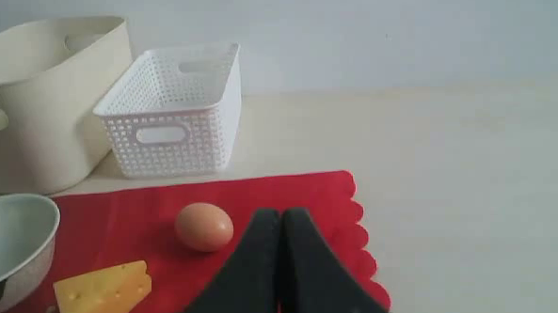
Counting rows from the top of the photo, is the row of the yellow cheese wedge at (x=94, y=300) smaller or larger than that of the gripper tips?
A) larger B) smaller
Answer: A
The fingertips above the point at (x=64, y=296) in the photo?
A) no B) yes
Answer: B
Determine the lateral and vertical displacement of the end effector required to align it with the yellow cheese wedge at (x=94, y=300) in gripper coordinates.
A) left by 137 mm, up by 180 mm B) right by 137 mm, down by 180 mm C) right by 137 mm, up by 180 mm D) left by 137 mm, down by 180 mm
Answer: D
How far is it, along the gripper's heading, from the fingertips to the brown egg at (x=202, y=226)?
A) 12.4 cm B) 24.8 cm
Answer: B
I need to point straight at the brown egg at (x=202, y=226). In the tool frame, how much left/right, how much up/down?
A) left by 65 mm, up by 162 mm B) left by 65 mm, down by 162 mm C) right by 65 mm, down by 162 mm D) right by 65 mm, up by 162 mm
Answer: B
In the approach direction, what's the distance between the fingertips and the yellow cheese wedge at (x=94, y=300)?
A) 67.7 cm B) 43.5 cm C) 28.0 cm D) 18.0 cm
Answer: D
